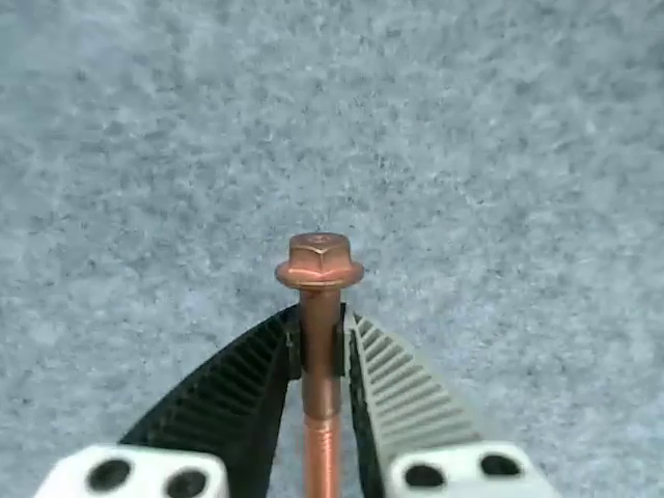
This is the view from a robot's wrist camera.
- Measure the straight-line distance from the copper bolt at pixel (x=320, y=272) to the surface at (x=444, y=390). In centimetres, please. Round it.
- 4 centimetres
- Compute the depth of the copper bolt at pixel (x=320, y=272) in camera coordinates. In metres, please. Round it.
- 0.11 metres
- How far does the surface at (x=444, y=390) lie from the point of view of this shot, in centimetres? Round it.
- 9 centimetres
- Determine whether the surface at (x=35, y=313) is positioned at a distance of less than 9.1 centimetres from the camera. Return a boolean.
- False
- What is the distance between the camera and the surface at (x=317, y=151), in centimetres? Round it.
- 12 centimetres
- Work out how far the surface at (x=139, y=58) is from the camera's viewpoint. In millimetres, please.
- 110 millimetres
